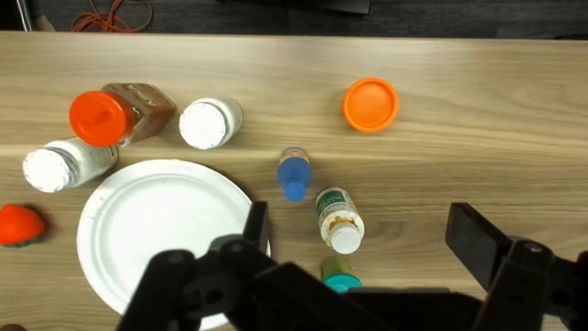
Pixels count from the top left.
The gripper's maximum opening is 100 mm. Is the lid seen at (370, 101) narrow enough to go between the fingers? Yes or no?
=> Yes.
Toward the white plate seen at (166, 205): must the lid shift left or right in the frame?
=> left
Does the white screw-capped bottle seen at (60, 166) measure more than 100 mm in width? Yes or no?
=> No.
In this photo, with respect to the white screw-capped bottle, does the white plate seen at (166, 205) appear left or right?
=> right
